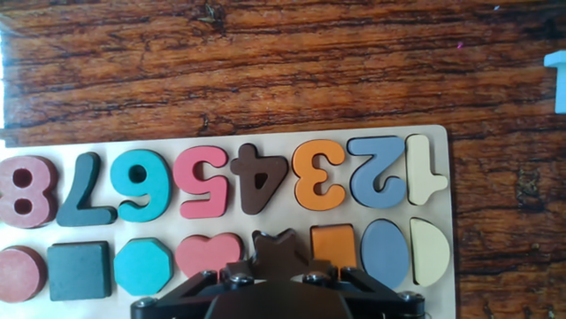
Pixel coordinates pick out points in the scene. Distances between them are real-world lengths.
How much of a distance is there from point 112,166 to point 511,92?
26.7cm

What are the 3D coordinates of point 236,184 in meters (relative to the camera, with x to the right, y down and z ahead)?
(-0.031, 0.018, 0.252)

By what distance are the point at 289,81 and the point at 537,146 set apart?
0.18 metres

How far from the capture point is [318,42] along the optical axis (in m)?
0.27

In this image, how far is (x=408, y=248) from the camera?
0.26 m

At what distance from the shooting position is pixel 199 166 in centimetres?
25.0

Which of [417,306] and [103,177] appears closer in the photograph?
[417,306]

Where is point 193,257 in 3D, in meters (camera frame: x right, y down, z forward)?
(-0.056, 0.062, 0.245)

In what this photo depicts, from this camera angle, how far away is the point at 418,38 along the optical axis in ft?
0.89

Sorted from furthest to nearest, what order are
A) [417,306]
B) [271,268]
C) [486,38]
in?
[486,38] → [271,268] → [417,306]

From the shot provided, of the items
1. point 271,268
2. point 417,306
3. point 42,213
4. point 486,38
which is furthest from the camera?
point 486,38

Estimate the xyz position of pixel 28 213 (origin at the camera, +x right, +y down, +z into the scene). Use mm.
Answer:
(-153, 35, 239)

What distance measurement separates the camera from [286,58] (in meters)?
0.27

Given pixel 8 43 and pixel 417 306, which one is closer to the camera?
pixel 417 306

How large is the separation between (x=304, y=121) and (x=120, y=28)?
0.13 m

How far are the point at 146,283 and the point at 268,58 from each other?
6.39 inches

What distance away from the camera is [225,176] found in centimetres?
25.1

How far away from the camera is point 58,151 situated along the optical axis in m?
0.25

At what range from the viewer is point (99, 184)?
24.9cm

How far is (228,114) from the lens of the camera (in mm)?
265

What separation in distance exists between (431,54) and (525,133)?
86 mm

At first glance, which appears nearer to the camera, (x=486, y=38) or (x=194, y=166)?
(x=194, y=166)

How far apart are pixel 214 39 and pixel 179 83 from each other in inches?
1.47
